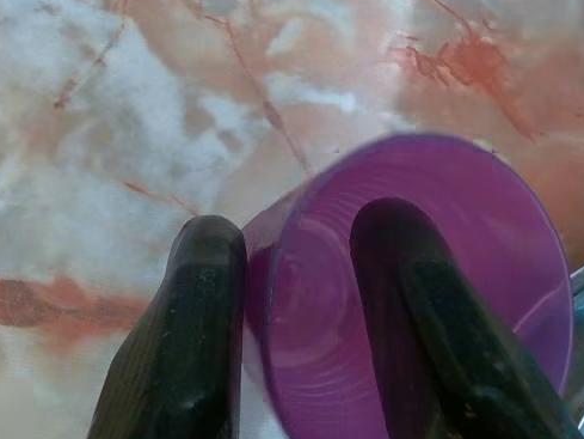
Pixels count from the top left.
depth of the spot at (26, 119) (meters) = 0.18
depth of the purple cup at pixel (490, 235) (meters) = 0.12
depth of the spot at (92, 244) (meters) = 0.17
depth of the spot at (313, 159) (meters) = 0.20
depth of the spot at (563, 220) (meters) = 0.21
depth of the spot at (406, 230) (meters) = 0.09
